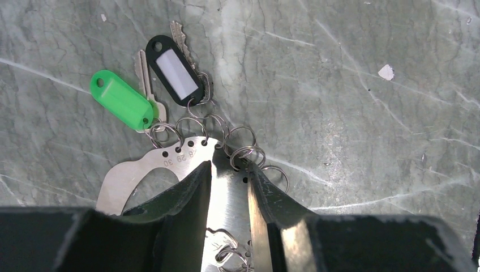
From one end to the other, the green tag is roughly 1.8 inches.
To grasp the green tag, the gripper must open about 0.9 inches.
Relative to the camera, the key @ (142, 70) sits at a depth of 6.2 inches.
The range from the camera to the green tag is 6.2 inches.
